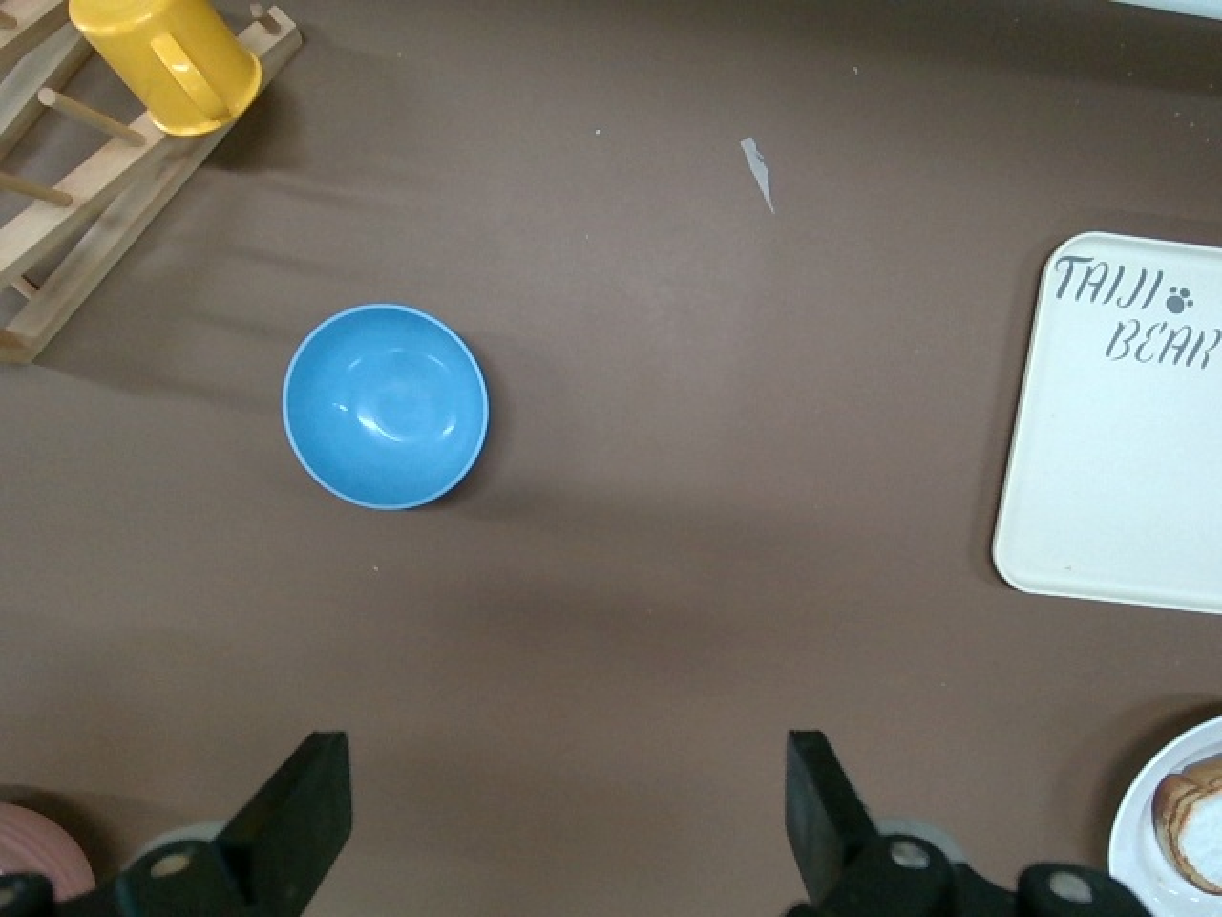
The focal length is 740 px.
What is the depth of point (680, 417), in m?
0.542
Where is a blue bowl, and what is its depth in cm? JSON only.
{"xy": [384, 386], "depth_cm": 52.2}
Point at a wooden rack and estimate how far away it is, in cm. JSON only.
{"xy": [111, 195], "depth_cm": 46.6}
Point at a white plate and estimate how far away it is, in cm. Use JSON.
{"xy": [1138, 864], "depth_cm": 57.6}
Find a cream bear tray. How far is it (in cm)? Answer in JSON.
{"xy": [1110, 516], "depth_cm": 55.3}
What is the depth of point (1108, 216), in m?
0.528
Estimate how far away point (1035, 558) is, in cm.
55.6
